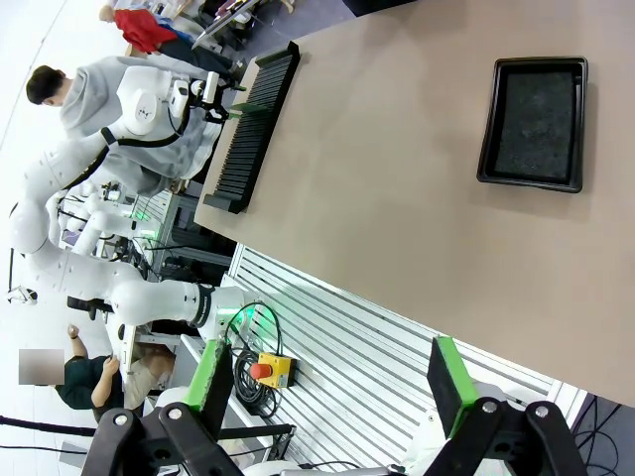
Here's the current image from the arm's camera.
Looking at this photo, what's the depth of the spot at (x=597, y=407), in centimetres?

83.2 cm

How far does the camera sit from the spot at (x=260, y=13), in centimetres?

356.2 cm

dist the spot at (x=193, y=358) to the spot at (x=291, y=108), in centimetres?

84.4 cm

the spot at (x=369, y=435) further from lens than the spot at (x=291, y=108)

No

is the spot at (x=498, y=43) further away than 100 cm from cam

No

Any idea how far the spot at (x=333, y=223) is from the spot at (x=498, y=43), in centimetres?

42.2 cm

